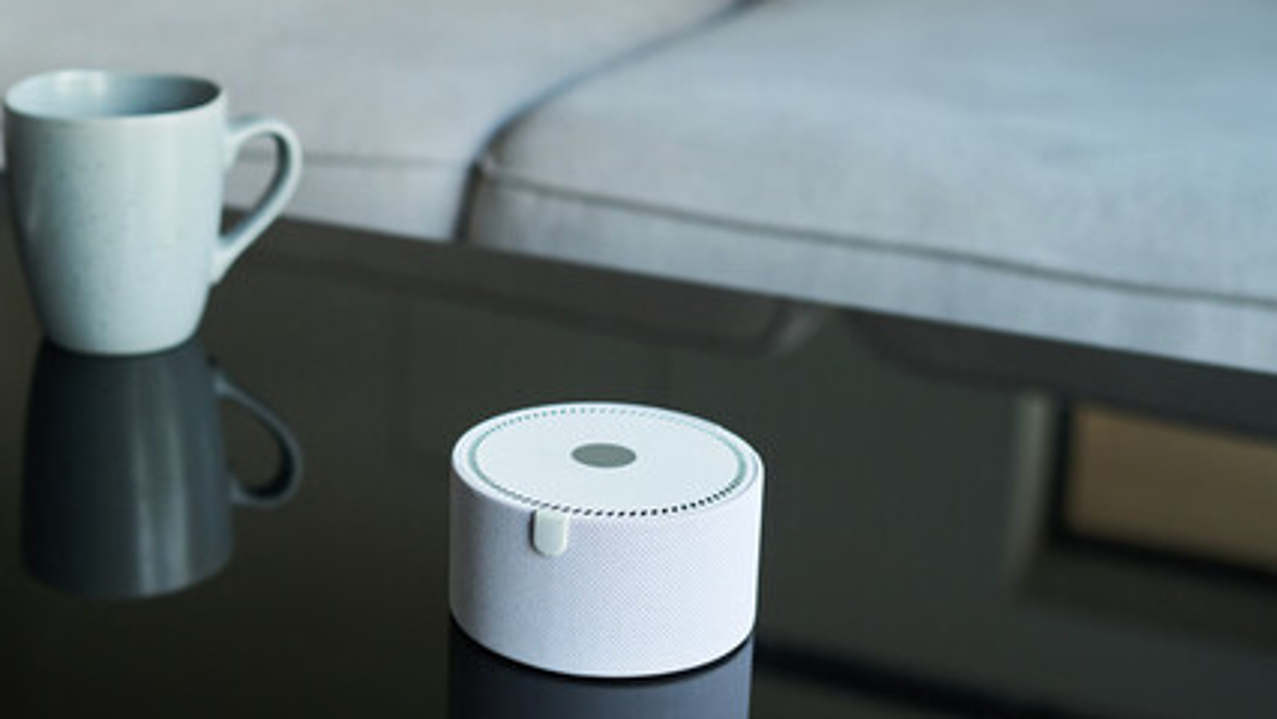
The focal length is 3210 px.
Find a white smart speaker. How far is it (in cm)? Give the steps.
Location: (604, 537)
Edge pixels: (451, 522), (756, 552)
Span in pixels = √((756 − 451)² + (552 − 522)²) = 306 px
Actual span ≈ 8.9 cm
Depth = focal length × actual span ÷ span in pixels = 3210 × 8.9 ÷ 306 = 93.4 cm
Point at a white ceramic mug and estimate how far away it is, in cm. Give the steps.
Location: (130, 202)
Edge pixels: (112, 352), (142, 73)
Span in pixels = √((142 − 112)² + (352 − 73)²) = 281 px
Actual span ≈ 10.1 cm
Depth = focal length × actual span ÷ span in pixels = 3210 × 10.1 ÷ 281 = 115.4 cm
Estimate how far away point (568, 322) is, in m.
1.229
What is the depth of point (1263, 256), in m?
1.361
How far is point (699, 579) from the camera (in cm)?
91.9
